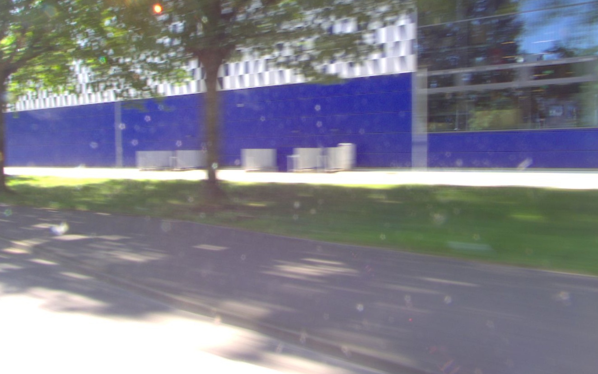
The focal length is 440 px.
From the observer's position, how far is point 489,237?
21.8 feet

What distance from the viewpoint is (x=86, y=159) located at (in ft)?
113

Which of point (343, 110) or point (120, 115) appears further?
point (120, 115)

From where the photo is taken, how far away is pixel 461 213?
33.3 feet

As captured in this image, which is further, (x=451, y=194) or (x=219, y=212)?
(x=451, y=194)

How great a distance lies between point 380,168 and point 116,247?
18.0 meters

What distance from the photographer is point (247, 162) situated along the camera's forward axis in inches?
945

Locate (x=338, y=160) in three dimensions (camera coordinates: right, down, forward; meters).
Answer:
(1.96, -1.30, 22.55)

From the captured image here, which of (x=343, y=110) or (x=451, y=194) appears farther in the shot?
(x=343, y=110)

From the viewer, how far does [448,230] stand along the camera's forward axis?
7.47 metres

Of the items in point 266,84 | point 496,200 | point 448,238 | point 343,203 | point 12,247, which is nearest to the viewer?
point 448,238

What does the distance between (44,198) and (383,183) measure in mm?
11630

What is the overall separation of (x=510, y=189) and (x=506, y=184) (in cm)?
229

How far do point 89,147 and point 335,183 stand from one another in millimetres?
25094

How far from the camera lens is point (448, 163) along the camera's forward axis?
22.1 m

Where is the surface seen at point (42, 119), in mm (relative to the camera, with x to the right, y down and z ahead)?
(-21951, -5524, 36842)

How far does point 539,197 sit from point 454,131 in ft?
34.2

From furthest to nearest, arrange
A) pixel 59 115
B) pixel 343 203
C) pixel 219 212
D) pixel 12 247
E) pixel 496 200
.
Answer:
pixel 59 115 → pixel 343 203 → pixel 496 200 → pixel 219 212 → pixel 12 247

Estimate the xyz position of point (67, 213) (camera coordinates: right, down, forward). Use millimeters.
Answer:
(-6219, 692, 11758)

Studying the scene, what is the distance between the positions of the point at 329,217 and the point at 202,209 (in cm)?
364

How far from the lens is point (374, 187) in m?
15.0

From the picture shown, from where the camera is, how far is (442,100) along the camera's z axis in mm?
30069

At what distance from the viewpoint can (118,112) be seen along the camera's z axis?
3256cm
